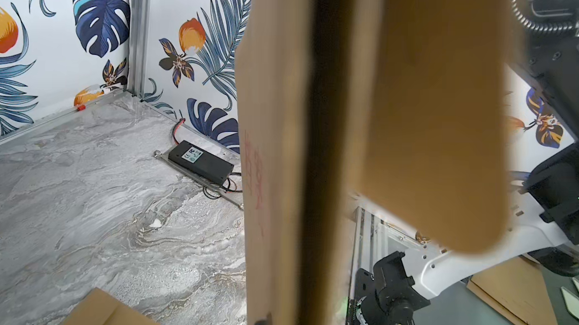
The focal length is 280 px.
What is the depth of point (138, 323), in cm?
40.2
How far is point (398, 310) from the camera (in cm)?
45.2
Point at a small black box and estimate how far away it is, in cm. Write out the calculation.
Position in the image: (187, 155)
Edge pixels: (173, 148), (228, 176)
Span in the image = √((228 − 173)² + (176 − 148)²) = 62 px
True span ≈ 14.0 cm
Distance = focal length × true span ÷ span in the image = 280 × 14.0 ÷ 62 = 63.2 cm
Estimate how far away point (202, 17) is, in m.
0.685
